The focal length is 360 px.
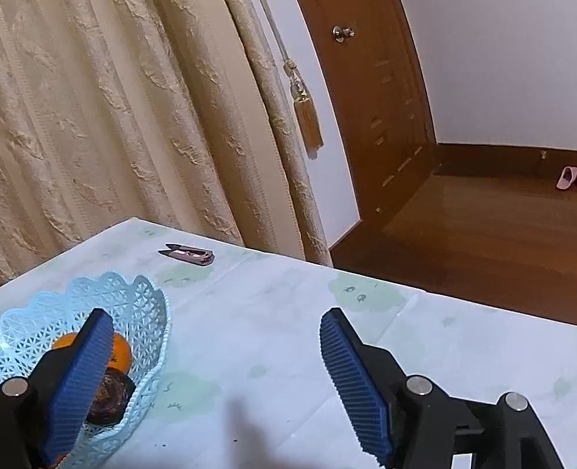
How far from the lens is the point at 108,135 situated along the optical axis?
2.346 feet

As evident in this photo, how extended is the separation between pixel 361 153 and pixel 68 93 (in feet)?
3.955

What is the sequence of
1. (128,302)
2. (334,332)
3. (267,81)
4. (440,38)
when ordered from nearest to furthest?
1. (334,332)
2. (128,302)
3. (267,81)
4. (440,38)

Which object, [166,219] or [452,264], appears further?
[452,264]

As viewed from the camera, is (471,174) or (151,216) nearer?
(151,216)

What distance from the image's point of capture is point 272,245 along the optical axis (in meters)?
0.996

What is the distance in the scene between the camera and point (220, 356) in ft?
0.774

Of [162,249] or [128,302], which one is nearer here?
[128,302]

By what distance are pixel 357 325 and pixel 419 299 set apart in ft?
0.154

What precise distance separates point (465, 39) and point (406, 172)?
87.8 cm

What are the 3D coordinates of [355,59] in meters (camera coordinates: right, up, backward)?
(0.329, 0.765, -1.462)

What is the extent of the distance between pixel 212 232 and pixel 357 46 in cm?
113.8

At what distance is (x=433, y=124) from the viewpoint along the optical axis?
2100mm

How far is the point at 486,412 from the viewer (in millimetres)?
73

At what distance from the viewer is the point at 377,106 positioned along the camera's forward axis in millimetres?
1616

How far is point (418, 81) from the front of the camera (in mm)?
1938

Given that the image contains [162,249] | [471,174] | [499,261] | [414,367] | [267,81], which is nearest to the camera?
[414,367]

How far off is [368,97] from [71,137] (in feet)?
4.236

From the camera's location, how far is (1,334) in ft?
0.769

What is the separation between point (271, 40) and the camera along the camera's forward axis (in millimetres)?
1091

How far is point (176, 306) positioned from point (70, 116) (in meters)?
0.620

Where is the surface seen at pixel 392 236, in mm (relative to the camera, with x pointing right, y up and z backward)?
(507, -12, -1701)

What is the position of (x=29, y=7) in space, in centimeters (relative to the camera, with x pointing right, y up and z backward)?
(-55.1, 52.0, -53.0)
